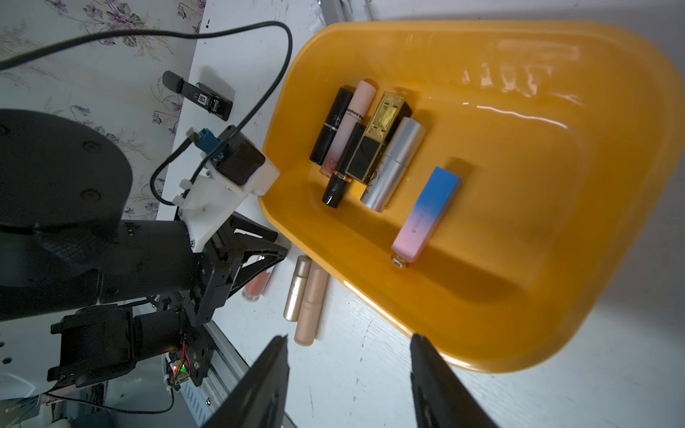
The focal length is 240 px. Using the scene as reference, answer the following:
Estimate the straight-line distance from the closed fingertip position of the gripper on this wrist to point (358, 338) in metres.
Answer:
0.144

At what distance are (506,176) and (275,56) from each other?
332 millimetres

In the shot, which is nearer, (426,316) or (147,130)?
(426,316)

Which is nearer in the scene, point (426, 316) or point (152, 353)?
point (426, 316)

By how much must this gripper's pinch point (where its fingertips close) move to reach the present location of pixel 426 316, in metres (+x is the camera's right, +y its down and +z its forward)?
(0.053, 0.013, 0.061)

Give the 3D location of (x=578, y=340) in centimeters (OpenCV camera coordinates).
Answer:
(14.0, 7.2, 14.3)

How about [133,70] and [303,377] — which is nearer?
[303,377]

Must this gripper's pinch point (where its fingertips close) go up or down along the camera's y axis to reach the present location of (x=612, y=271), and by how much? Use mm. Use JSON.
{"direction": "up", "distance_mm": 27}

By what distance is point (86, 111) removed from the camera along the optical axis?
1.538 ft

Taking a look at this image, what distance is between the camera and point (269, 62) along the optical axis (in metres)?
0.349

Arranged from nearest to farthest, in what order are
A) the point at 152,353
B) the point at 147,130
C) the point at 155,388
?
the point at 152,353 → the point at 155,388 → the point at 147,130

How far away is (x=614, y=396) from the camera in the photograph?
133 millimetres

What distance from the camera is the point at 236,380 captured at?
324 millimetres

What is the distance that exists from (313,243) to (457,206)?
0.382 feet

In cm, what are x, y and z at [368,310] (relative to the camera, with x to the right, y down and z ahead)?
(2.3, 8.4, 22.3)

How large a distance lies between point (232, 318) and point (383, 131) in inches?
12.41

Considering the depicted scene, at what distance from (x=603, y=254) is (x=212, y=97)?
18.15 inches

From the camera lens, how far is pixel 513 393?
0.520 feet

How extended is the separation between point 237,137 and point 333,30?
0.111 m

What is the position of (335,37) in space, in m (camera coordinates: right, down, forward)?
(-0.008, -0.134, 0.197)

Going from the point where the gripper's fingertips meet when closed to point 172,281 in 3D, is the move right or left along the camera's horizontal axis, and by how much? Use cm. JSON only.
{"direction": "left", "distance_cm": 13.5}

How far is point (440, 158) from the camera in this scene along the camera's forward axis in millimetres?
196

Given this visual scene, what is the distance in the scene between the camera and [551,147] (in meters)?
0.156

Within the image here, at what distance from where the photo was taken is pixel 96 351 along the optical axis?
0.302 meters

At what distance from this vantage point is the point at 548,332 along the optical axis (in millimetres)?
115

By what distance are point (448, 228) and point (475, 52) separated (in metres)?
0.111

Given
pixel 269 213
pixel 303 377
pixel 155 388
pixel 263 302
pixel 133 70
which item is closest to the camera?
pixel 269 213
